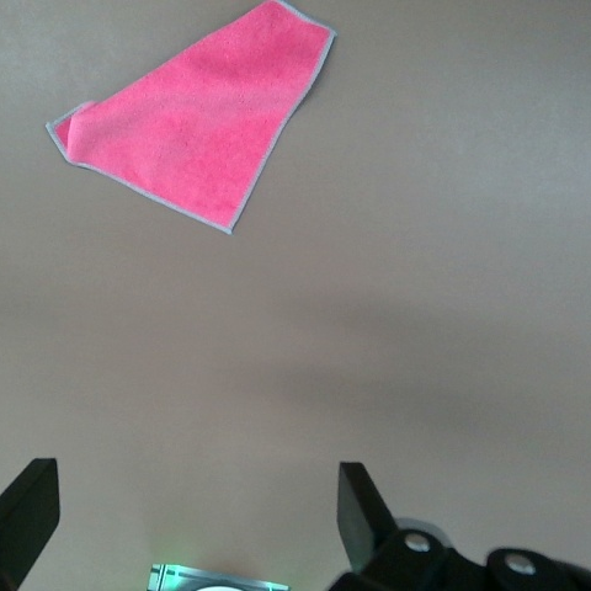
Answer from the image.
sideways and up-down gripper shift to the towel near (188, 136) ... 3.3 centimetres left and 18.8 centimetres up.
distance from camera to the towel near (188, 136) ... 49.6 centimetres.
